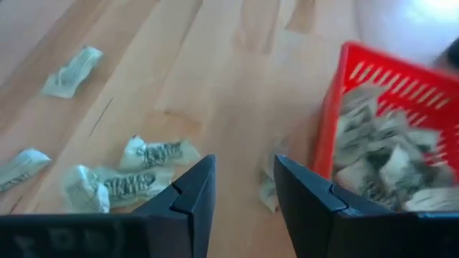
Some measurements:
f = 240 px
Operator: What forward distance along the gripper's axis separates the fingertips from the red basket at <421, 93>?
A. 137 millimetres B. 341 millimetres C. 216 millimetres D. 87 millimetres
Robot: D
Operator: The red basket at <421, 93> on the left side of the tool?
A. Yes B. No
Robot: B
